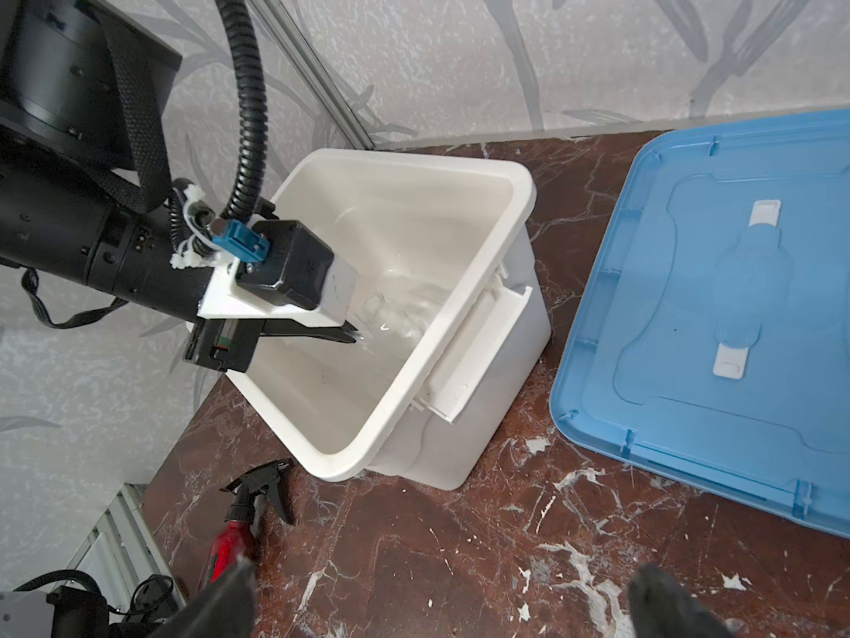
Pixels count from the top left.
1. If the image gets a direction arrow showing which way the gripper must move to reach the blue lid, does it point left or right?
Right.
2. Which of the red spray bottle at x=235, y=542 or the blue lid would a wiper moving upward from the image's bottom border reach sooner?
The red spray bottle.
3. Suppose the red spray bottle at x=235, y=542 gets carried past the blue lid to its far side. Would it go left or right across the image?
Right.
